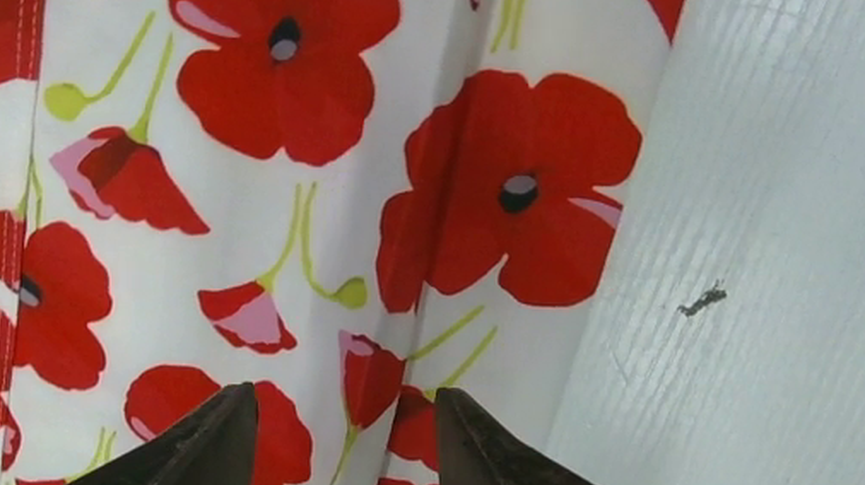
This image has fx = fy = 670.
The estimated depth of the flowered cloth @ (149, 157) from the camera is 180 millimetres.
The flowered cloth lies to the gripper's left.
